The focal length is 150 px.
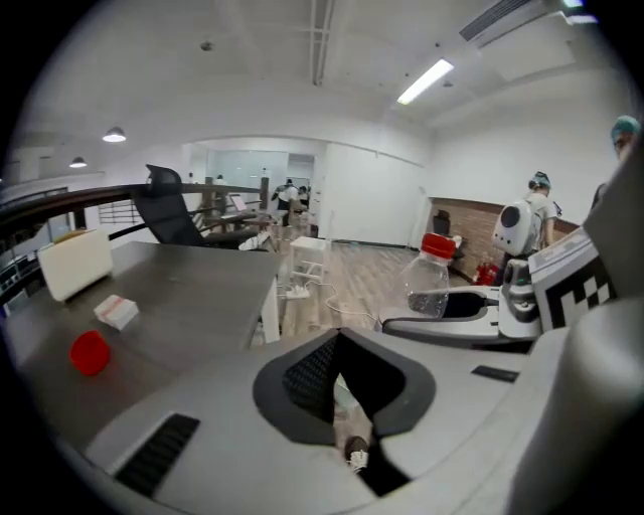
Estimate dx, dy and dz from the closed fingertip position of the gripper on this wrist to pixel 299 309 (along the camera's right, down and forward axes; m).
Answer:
(-0.312, 0.443, 1.153)

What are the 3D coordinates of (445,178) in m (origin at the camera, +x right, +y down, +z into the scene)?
(2.375, -1.594, 2.642)

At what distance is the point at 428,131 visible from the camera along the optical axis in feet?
8.67

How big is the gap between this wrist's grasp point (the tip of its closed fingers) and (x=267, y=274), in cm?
31.4

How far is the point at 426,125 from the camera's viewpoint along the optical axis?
2.59 m

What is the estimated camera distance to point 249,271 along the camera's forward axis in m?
0.36

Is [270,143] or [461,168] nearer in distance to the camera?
[461,168]

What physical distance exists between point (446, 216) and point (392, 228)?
47.43 inches

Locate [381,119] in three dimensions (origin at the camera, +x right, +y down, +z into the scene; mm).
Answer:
(980, -2766, 2461)

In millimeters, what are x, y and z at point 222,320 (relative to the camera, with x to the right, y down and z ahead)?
(-181, 110, 203)

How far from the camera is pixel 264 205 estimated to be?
9.001 ft

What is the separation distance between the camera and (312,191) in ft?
13.30

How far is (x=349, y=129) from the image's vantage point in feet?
8.11

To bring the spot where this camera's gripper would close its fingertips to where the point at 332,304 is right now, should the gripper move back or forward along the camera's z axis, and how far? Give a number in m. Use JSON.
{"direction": "forward", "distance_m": 1.285}

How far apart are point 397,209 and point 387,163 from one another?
1049 mm

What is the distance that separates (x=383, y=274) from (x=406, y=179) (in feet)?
7.62

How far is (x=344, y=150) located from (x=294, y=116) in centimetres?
117.4

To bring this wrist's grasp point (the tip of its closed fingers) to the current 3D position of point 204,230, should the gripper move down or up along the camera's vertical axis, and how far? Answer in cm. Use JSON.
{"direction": "up", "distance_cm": 25.3}

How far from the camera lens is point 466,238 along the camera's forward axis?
2304mm

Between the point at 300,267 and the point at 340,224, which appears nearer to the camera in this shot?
the point at 300,267

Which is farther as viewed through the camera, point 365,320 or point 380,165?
point 380,165

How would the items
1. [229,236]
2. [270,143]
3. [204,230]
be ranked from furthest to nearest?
1. [270,143]
2. [204,230]
3. [229,236]

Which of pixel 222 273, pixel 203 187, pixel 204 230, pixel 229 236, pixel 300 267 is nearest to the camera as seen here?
pixel 222 273

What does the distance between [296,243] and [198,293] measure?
1.42 m

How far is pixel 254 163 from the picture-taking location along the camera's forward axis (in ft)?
12.36

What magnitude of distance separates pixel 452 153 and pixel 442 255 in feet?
12.77

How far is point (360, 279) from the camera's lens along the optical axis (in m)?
1.94
